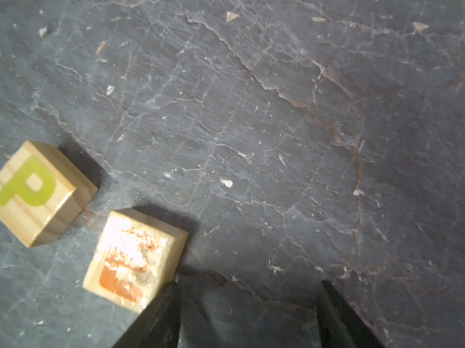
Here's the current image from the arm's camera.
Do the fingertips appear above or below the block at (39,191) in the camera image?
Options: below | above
below

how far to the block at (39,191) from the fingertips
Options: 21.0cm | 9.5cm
9.5cm

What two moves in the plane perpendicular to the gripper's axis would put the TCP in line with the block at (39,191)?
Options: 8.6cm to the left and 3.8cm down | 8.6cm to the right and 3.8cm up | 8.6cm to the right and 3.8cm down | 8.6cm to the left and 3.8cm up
8.6cm to the left and 3.8cm up

